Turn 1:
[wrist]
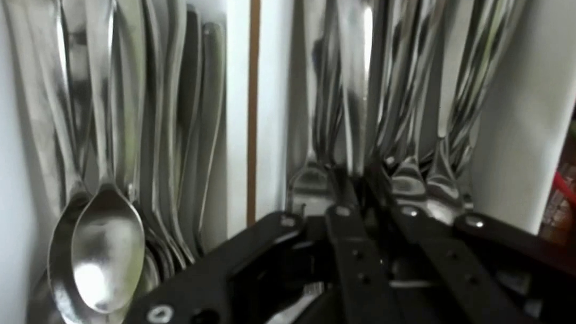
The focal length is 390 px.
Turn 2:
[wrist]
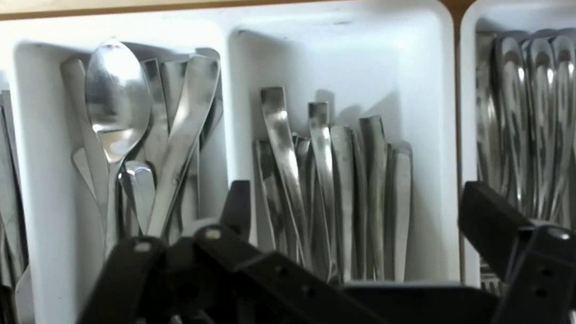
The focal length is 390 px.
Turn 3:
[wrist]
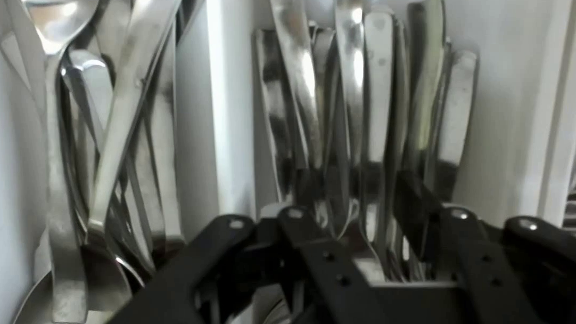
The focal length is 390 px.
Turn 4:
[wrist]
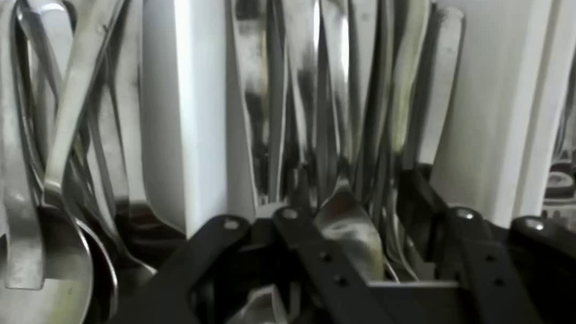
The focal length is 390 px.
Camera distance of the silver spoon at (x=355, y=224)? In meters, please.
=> 0.164 meters.
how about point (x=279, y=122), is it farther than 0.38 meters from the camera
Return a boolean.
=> False
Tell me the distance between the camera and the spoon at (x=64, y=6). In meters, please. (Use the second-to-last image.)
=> 0.161 meters or so.
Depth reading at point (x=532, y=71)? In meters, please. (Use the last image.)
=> About 0.136 meters.
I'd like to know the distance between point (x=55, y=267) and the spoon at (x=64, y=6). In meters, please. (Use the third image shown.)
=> It comes to 0.123 meters.
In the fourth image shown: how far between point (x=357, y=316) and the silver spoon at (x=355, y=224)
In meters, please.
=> They're about 0.090 meters apart.
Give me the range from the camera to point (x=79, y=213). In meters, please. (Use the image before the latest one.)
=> Close to 0.185 meters.
